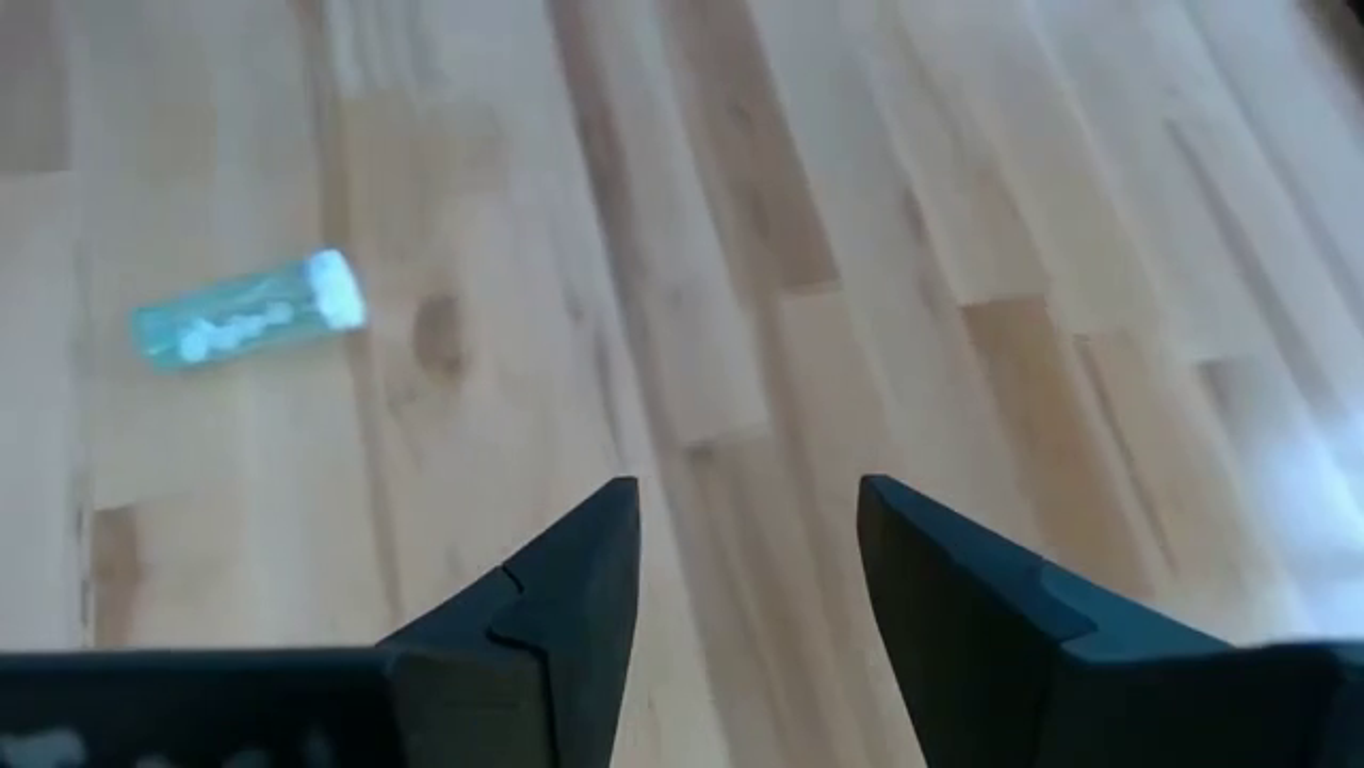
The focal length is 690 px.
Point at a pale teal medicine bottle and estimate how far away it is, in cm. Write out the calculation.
Position in the image: (290, 306)
Opposite edges: (238, 277), (256, 348)
Span in the image = sqrt((256 - 238)^2 + (348 - 277)^2) = 73 px
Real span ≈ 2.3 cm
Depth = focal length * real span / span in the image = 690 * 2.3 / 73 = 21.7 cm
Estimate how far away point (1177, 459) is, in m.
0.269
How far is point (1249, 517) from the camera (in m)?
0.265
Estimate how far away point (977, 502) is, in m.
0.253
